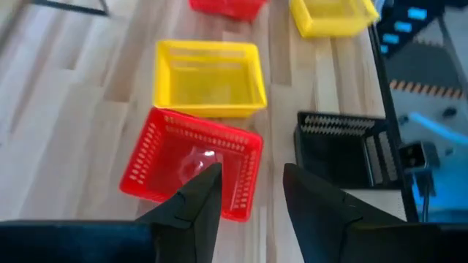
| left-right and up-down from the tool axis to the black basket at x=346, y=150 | 176 mm to the right, then 107 mm down |
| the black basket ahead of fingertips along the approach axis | 268 mm |
